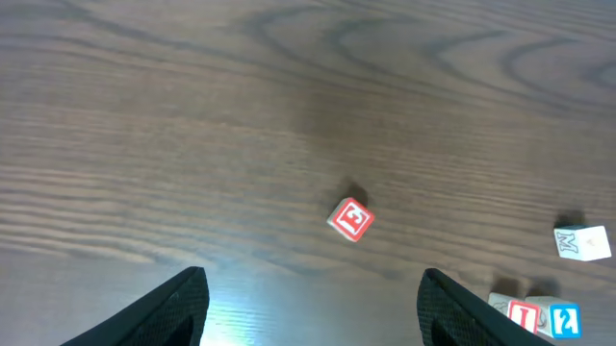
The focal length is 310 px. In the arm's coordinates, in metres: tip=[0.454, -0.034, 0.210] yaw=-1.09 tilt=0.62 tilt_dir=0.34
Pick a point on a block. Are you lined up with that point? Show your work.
Block: pixel (582, 243)
Going straight down, the gripper lands at: (286, 242)
Offset right in the picture ≈ 0.288 m
Offset up in the picture ≈ 0.001 m
Picture right, in the arm's axes = (cos(yaw), sin(yaw)) = (cos(-1.09), sin(-1.09)) = (0.462, -0.887)
Picture up, in the arm's axes = (-sin(yaw), cos(yaw)) = (0.887, 0.462)
Move = offset right × picture right + offset up × picture up = 0.288 × (0.462, -0.887) + 0.001 × (0.887, 0.462) = (0.134, -0.255) m
Goal = tip + move = (0.454, -0.034) + (0.134, -0.255) = (0.588, -0.289) m
Distance to move = √(0.134² + (-0.255)²) = 0.288 m
Lined up (within 0.02 m)? 0.288 ≥ 0.02, so no
